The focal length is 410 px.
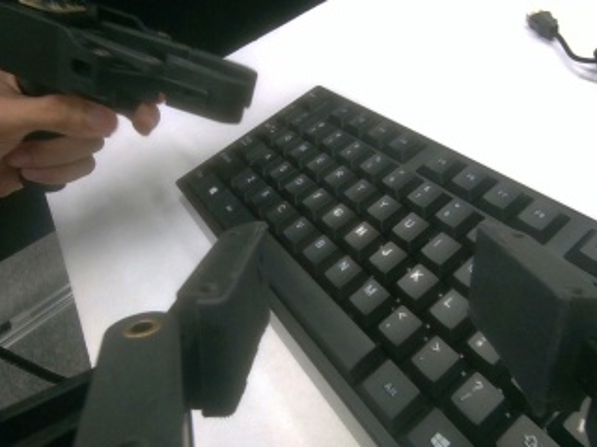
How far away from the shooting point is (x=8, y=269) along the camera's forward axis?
1390 mm

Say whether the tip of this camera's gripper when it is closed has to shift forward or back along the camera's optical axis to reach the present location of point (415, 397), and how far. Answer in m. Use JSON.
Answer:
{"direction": "forward", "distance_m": 0.028}

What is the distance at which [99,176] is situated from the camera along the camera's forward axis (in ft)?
1.138

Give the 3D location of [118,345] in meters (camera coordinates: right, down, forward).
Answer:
(-0.027, 0.019, 0.065)

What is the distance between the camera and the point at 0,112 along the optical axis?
0.212 meters

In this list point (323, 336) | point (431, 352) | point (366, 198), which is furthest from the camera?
point (366, 198)

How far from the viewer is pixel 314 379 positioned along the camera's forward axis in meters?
0.176

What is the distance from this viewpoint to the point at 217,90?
0.696ft

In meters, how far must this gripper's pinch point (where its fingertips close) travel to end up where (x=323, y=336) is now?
0.070

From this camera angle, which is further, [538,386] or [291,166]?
[291,166]

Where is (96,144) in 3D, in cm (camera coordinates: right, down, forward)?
(-11.9, -4.7, 25.1)

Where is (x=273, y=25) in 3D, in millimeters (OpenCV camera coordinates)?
(-29, -241, 494)

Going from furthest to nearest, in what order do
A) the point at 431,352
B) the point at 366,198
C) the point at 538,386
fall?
the point at 366,198, the point at 431,352, the point at 538,386

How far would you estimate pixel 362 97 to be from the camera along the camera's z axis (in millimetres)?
311

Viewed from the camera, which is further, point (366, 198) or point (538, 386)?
point (366, 198)

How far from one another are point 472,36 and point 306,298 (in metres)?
0.275

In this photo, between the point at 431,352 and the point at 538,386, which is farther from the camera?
the point at 431,352

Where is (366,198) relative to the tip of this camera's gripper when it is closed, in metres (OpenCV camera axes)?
(0.017, -0.020, 0.097)

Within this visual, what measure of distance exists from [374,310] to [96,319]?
6.51 inches

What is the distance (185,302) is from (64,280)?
1380mm

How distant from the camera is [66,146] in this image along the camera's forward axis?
0.244 meters

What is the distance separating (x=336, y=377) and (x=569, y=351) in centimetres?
10.6

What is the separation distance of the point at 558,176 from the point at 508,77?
105mm

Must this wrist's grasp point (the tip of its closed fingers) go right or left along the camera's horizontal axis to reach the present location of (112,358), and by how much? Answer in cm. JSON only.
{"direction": "left", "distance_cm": 4.6}

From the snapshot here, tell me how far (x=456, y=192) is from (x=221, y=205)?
0.134 meters

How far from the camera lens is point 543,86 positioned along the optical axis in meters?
0.256

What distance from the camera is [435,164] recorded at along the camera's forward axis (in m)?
0.206
